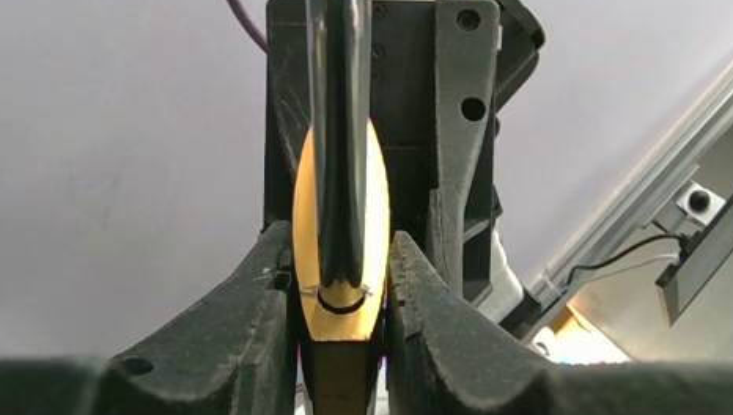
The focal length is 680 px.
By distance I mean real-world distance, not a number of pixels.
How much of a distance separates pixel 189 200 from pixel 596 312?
3.449m

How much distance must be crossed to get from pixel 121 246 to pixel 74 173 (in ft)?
0.305

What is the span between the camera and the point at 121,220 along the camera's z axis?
0.732 metres

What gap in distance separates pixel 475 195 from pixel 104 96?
56.3cm

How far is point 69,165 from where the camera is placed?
2.316ft

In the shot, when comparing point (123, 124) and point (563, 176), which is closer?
point (123, 124)

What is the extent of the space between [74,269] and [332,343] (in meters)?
0.702

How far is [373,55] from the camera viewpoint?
0.763 ft

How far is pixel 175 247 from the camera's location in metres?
0.752

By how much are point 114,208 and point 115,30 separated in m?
0.188

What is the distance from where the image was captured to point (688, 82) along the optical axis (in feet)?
2.666

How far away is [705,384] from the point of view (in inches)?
1.37

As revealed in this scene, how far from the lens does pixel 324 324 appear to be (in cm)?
11.1

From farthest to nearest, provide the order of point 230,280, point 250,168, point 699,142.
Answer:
point 699,142 > point 250,168 > point 230,280

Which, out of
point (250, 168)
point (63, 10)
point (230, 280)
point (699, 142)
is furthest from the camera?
point (699, 142)

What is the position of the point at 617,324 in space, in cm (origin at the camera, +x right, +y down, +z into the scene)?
(131.9, 61.2, 364.5)

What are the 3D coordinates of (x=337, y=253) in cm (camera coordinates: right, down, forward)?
(-0.5, 0.7, 10.5)

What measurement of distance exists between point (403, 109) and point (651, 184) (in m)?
0.661

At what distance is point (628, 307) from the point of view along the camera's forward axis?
3666 millimetres

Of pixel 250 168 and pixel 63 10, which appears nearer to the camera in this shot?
pixel 63 10

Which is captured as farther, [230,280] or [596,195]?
[596,195]

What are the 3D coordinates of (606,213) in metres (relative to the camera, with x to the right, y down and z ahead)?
(0.288, 0.006, 0.824)

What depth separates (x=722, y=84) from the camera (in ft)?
2.652
